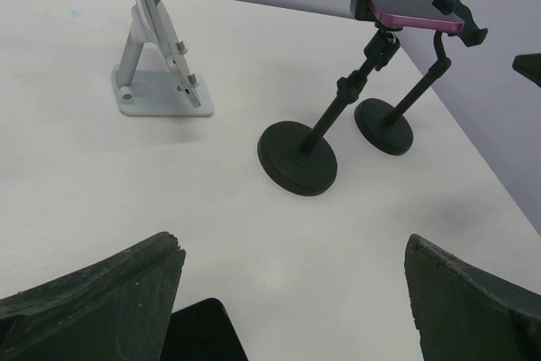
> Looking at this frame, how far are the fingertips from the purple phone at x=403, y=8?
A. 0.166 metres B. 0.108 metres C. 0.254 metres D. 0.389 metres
C.
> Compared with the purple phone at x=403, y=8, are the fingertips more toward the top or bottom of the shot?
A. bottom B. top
A.
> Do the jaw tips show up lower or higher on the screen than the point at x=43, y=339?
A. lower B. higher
B.
